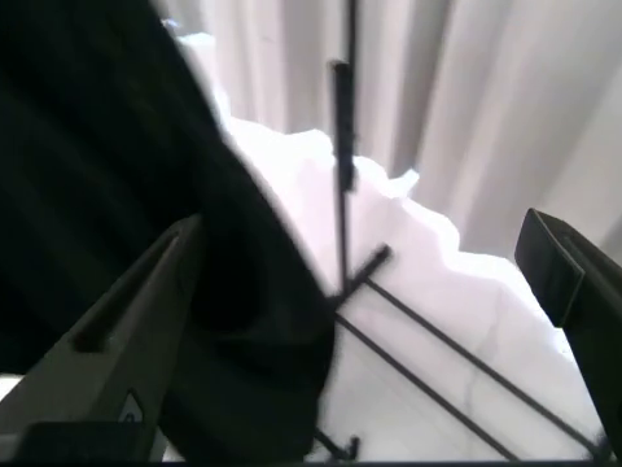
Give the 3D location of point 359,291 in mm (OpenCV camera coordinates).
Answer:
(138, 163, 1181)

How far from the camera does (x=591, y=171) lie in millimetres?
866

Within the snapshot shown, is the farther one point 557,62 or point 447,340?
point 447,340

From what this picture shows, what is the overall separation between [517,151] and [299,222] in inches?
25.55

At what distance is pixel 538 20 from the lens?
78.2cm

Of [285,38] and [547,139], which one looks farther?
[285,38]

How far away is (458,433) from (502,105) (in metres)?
0.777

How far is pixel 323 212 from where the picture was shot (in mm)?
1338

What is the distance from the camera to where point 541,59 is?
0.819 m

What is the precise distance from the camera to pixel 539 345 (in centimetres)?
104.7

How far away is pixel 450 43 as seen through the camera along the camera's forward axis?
96.2 cm

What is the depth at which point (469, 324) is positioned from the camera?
1101mm

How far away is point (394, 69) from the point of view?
113.0 cm

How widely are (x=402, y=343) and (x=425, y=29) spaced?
785mm

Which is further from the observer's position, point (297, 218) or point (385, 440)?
point (297, 218)

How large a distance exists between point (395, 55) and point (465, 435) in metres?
0.965

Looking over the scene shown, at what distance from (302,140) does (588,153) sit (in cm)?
91.9

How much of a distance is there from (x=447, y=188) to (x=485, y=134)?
243mm

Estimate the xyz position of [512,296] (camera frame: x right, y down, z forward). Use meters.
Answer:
(0.556, 0.173, 1.128)

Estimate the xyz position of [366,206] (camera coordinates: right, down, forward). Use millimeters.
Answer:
(176, -85, 1335)

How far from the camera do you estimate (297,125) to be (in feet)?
4.960
